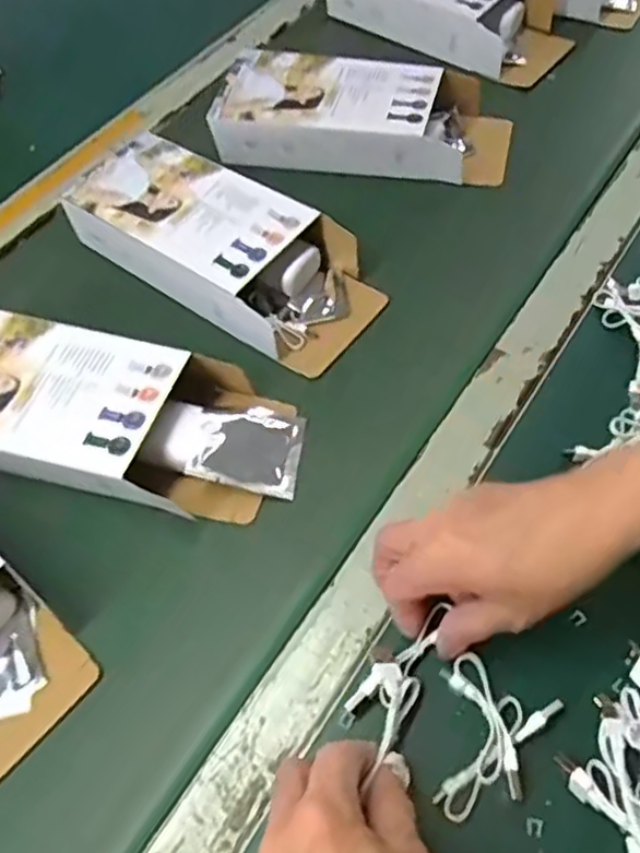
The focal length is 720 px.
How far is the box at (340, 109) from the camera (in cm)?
63.9
